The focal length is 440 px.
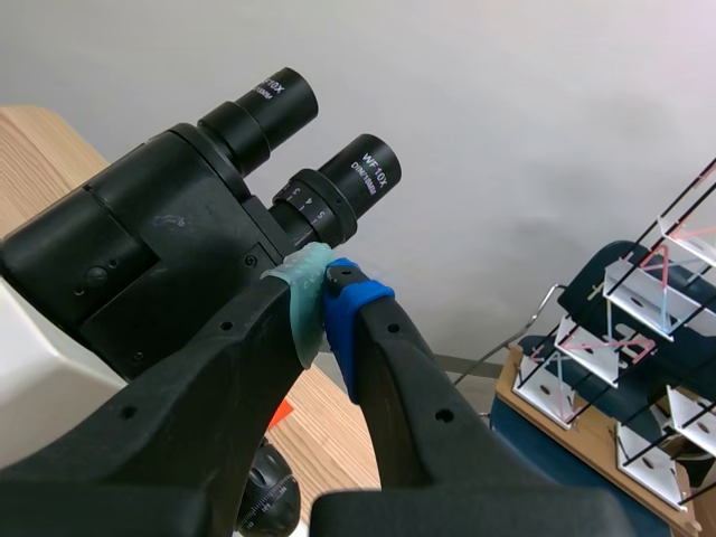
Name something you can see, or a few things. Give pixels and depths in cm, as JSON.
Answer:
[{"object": "microscope", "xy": [135, 257], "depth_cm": 14.1}]

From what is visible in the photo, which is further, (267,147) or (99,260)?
(267,147)

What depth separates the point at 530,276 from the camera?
132.7 centimetres

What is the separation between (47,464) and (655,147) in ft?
4.206

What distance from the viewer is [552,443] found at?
99.5cm

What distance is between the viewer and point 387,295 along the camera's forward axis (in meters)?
0.104

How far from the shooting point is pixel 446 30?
2.949 feet

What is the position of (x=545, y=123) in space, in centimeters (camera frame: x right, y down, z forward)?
(42.6, -33.7, 102.6)

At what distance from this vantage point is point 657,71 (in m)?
0.943

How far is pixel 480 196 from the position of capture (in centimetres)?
116.1

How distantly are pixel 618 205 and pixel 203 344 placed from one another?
1.296 m

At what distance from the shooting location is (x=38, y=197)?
0.576 metres

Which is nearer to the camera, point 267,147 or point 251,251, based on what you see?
point 251,251

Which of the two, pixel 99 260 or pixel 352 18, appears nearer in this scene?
pixel 99 260

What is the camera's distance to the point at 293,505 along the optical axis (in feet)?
0.950

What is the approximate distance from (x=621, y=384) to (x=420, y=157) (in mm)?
791

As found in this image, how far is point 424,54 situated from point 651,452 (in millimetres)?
1073

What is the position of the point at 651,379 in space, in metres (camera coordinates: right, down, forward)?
(0.718, 0.285, 1.083)
